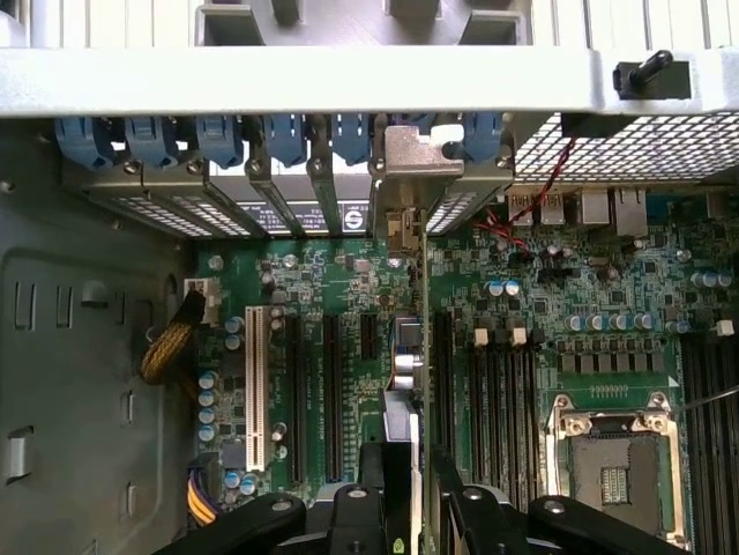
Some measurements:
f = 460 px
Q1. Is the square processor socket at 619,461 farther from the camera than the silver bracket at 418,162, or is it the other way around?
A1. Between the square processor socket at 619,461 and the silver bracket at 418,162, the one lying at greater depth is the square processor socket.

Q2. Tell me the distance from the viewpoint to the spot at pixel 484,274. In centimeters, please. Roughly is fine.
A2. Measured from the camera, the spot at pixel 484,274 is 26 cm away.

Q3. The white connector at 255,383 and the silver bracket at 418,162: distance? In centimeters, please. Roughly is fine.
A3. In the real scene, the white connector at 255,383 and the silver bracket at 418,162 are separated by 16 cm, point to point.

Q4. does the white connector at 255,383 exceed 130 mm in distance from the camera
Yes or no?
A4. Yes

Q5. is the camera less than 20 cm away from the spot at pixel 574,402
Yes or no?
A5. No

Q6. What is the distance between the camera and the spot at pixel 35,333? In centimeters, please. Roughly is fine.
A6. The camera sees the spot at pixel 35,333 at a depth of 14 cm.

